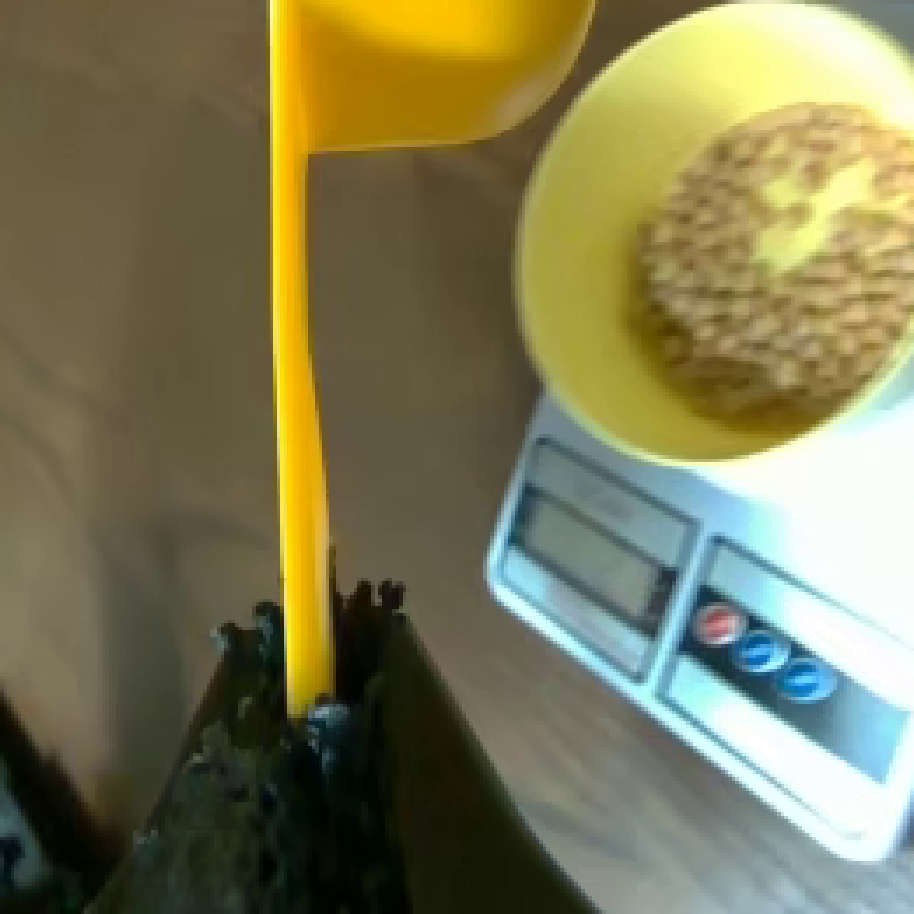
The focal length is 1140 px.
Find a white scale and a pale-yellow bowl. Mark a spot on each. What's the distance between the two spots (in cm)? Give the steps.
White scale: pixel (786, 611), depth ≈ 31.3 cm
Pale-yellow bowl: pixel (758, 54), depth ≈ 29.6 cm
Difference in the image plane ≈ 15.1 cm
Depth difference = 31.3 - 29.6 = 1.7 cm
Total distance = √(difference in the image plane² + depth difference²) = √(15.1² + 1.7²) = 15.2 cm
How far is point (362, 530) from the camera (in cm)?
48.0
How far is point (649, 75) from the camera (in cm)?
31.3
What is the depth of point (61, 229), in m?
0.758
